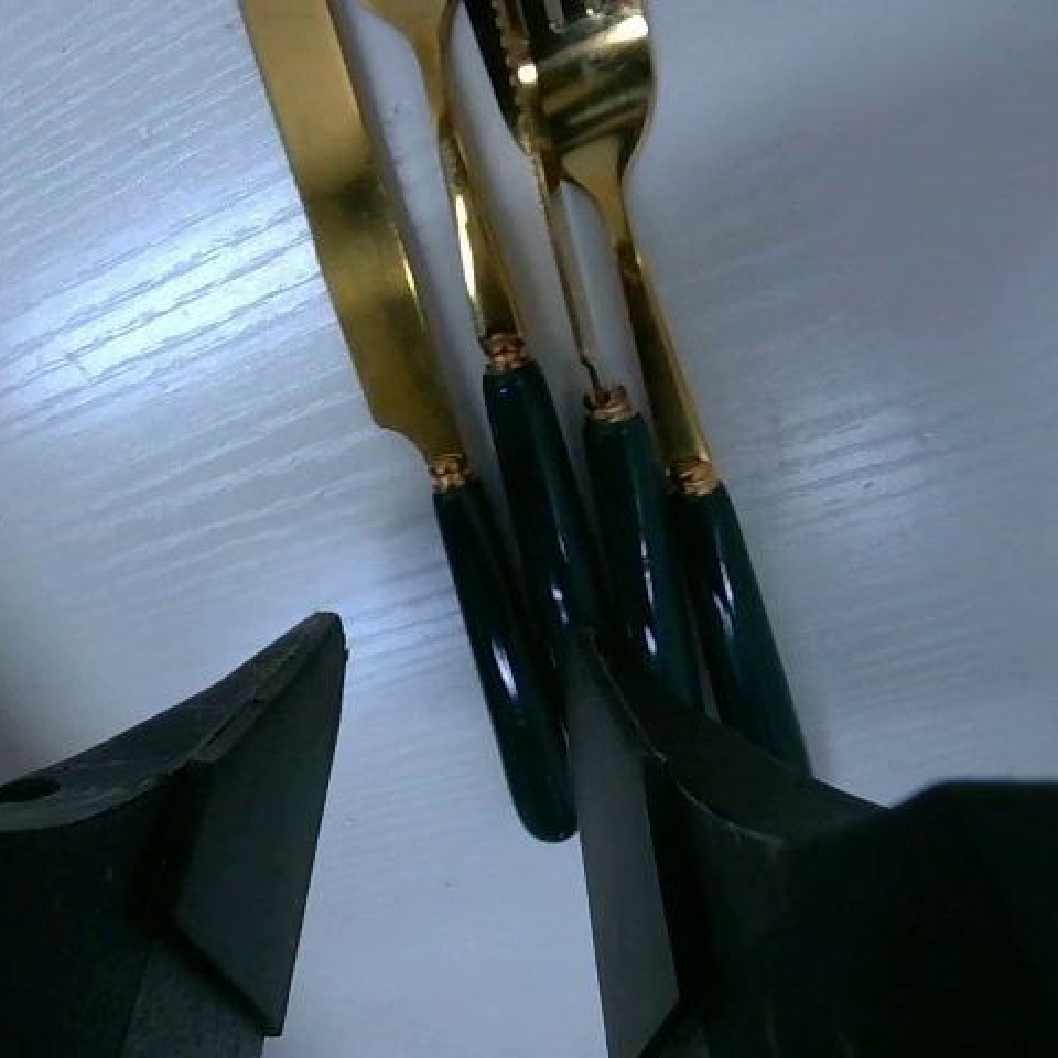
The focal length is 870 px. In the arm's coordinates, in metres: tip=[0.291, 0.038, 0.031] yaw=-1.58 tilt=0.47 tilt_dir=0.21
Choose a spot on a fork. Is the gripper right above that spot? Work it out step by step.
Fork: at (580, 60)
Spot straight below the gripper: (460, 599)
Offset right in the image ~ 0.018 m
Offset up in the image ~ 0.089 m
Image right, in the arm's axes = (cos(yaw), sin(yaw)) = (cos(-1.58), sin(-1.58)) = (-0.009, -1.000)
Image up, in the arm's axes = (-sin(yaw), cos(yaw)) = (1.000, -0.009)
Move = offset right * image right + offset up * image up = 0.018 * (-0.009, -1.000) + 0.089 * (1.000, -0.009) = (0.089, -0.019) m
Goal = tip + move = (0.291, 0.038) + (0.089, -0.019) = (0.380, 0.019) m
Length of the move = sqrt(0.089**2 + (-0.019)**2) = 0.091 m
Lined up (within 0.02 m)? 0.091 >= 0.02, so no
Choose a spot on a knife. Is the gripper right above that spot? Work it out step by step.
Knife: at (349, 197)
Spot straight below the gripper: (460, 599)
Offset right in the image ~ -0.018 m
Offset up in the image ~ 0.070 m
Image right, in the arm's axes = (cos(yaw), sin(yaw)) = (cos(-1.58), sin(-1.58)) = (-0.009, -1.000)
Image up, in the arm's axes = (-sin(yaw), cos(yaw)) = (1.000, -0.009)
Move = offset right * image right + offset up * image up = -0.018 * (-0.009, -1.000) + 0.070 * (1.000, -0.009) = (0.070, 0.017) m
Goal = tip + move = (0.291, 0.038) + (0.070, 0.017) = (0.361, 0.055) m
Length of the move = sqrt(0.070**2 + 0.017**2) = 0.072 m
Lined up (within 0.02 m)? 0.072 >= 0.02, so no
